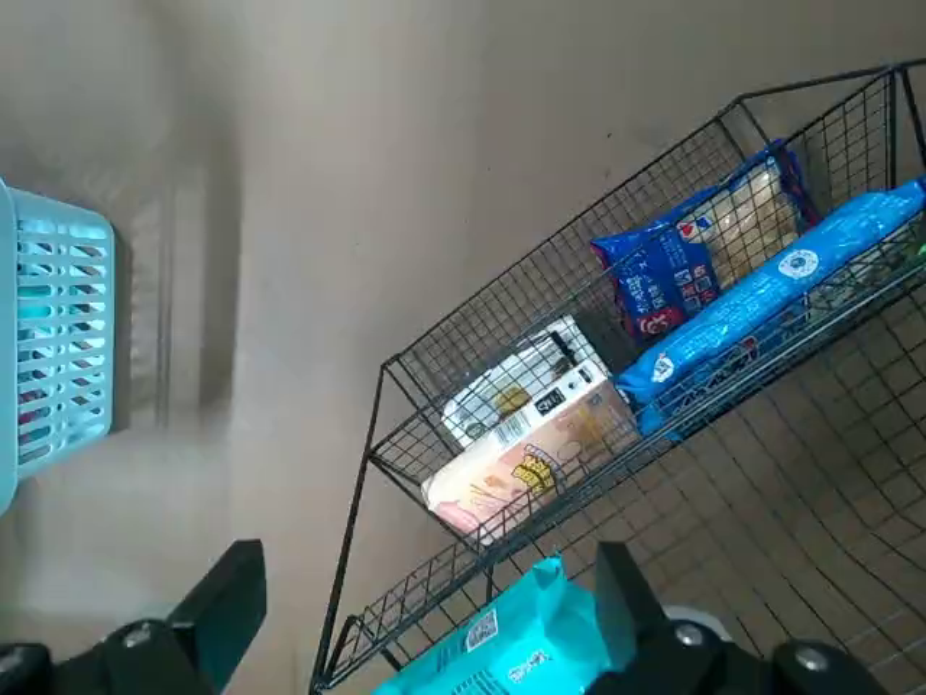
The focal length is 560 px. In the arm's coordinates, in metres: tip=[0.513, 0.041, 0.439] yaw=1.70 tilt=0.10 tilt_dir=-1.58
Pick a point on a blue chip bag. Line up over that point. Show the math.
Blue chip bag: pixel (870, 217)
Where the gripper would land: (497, 363)
Offset right in the picture ≈ 0.242 m
Offset up in the picture ≈ 0.113 m
Picture right, in the arm's axes = (cos(yaw), sin(yaw)) = (cos(1.70), sin(1.70)) = (-0.129, 0.992)
Picture up, in the arm's axes = (-sin(yaw), cos(yaw)) = (-0.992, -0.129)
Move = offset right × picture right + offset up × picture up = 0.242 × (-0.129, 0.992) + 0.113 × (-0.992, -0.129) = (-0.143, 0.225) m
Goal = tip + move = (0.513, 0.041) + (-0.143, 0.225) = (0.370, 0.266) m
Distance to move = √((-0.143)² + 0.225²) = 0.267 m
Lined up before moving (within 0.02 m)? 0.267 ≥ 0.02, so no
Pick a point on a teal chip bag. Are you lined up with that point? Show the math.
Teal chip bag: pixel (536, 640)
Where the gripper would land: (497, 363)
Offset right in the picture ≈ 0.029 m
Offset up in the picture ≈ -0.061 m
Picture right, in the arm's axes = (cos(yaw), sin(yaw)) = (cos(1.70), sin(1.70)) = (-0.129, 0.992)
Picture up, in the arm's axes = (-sin(yaw), cos(yaw)) = (-0.992, -0.129)
Move = offset right × picture right + offset up × picture up = 0.029 × (-0.129, 0.992) + (-0.061) × (-0.992, -0.129) = (0.057, 0.037) m
Goal = tip + move = (0.513, 0.041) + (0.057, 0.037) = (0.570, 0.078) m
Distance to move = √(0.057² + 0.037²) = 0.068 m
Lined up (within 0.02 m)? 0.068 ≥ 0.02, so no
